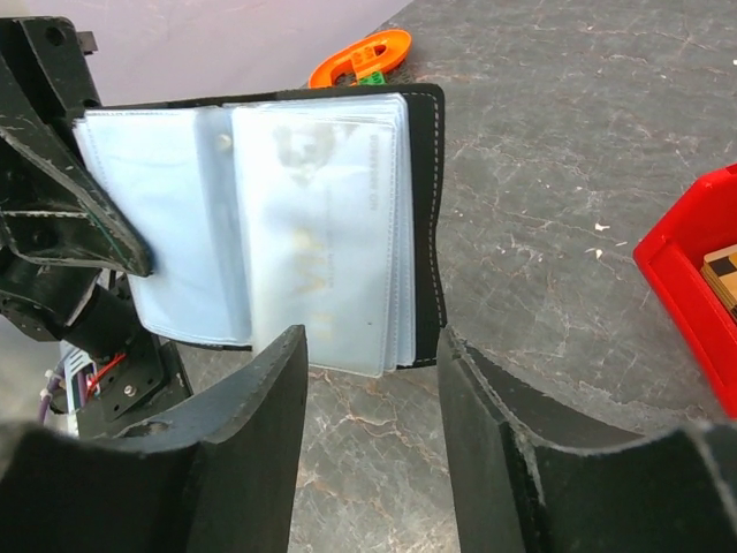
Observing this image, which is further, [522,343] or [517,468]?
[522,343]

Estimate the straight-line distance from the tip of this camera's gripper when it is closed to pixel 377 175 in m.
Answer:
0.051

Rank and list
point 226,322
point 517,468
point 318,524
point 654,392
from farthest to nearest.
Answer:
point 318,524
point 654,392
point 226,322
point 517,468

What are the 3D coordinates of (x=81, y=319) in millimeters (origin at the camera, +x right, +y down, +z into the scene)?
(-271, 41, 472)

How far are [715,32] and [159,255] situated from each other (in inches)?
20.34

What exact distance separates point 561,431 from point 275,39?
2.562 feet

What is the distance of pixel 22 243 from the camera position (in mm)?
232

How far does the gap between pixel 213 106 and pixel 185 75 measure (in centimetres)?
61.1

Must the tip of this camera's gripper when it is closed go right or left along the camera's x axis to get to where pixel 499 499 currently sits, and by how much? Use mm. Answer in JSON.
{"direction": "right", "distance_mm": 17}

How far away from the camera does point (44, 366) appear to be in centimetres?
57.7

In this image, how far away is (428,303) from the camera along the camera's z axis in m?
0.181

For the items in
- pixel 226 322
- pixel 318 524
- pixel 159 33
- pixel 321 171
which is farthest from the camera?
pixel 159 33

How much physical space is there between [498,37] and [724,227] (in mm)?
389

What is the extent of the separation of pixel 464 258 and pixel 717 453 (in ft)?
1.279

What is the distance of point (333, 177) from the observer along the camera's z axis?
16.6 centimetres

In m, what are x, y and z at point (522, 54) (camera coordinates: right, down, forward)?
(0.171, -0.246, 0.547)

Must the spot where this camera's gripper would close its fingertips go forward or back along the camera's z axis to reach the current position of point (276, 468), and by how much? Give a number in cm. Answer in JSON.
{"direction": "back", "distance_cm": 5.3}

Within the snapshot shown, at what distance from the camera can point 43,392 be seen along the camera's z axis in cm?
53.1

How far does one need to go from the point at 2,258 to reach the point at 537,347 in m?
0.439

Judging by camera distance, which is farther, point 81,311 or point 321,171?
point 81,311

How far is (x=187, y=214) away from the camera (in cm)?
19.1

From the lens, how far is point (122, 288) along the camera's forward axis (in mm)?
591

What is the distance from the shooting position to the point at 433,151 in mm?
163

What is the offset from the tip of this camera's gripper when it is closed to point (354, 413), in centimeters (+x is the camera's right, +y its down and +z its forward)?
(-1.2, 8.6, 22.6)

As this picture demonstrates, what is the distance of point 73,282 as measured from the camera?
0.448 meters

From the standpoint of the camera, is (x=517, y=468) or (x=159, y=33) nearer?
(x=517, y=468)

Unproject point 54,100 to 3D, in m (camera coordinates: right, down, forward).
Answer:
(-0.136, -0.076, 0.217)
